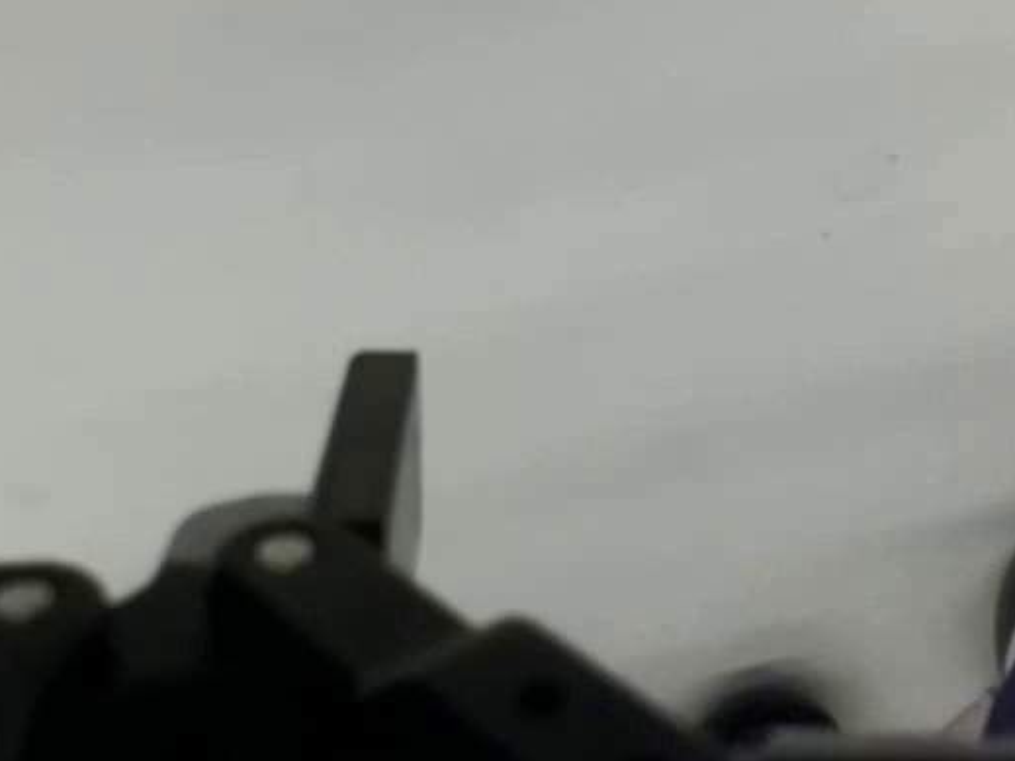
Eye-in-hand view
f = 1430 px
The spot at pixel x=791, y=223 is 0 mm above the work surface.
